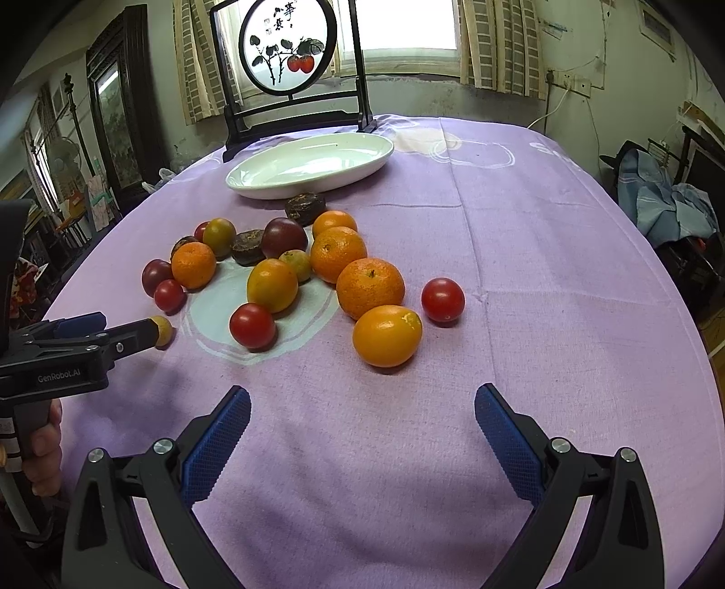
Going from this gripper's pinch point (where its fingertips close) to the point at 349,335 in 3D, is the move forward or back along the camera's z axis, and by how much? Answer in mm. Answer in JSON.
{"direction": "forward", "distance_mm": 55}

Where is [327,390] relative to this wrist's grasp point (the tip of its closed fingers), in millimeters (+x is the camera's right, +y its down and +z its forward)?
(-22, 11, 28)

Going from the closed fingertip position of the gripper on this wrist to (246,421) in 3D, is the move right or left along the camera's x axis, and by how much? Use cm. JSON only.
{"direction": "left", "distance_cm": 5.1}

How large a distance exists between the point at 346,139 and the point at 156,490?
53.1 centimetres

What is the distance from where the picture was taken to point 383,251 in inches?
9.47

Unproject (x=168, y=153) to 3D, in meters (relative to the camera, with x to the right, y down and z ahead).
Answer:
(-1.227, -0.973, 1.226)

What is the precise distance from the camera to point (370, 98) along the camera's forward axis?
95.4 cm

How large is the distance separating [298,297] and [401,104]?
1.155 meters

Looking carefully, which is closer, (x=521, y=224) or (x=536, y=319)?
(x=536, y=319)

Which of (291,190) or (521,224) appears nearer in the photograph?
(521,224)

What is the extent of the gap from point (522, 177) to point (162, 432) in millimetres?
493

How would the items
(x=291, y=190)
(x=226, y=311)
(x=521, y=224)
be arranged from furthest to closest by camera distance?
(x=291, y=190) → (x=521, y=224) → (x=226, y=311)

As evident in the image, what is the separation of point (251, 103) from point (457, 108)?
96.8 cm

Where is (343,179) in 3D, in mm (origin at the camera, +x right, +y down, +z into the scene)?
(-24, -152, 303)

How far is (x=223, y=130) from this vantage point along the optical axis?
44.43 inches

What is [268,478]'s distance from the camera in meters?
0.123

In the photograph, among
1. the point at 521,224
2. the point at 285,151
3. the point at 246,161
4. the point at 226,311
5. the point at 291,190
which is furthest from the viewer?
the point at 285,151

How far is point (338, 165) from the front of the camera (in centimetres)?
39.1

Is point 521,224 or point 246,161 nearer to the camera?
point 521,224

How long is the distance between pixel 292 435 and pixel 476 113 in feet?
4.186

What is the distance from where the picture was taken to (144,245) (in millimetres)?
320

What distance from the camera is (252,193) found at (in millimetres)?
305

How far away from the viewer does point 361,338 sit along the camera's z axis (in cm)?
15.3

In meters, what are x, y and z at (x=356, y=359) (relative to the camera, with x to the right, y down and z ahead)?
(-0.004, 0.031, 0.171)

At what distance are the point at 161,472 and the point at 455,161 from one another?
46.5 centimetres

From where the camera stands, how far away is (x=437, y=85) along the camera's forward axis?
0.847m

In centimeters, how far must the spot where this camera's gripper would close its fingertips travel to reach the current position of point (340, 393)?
3.3
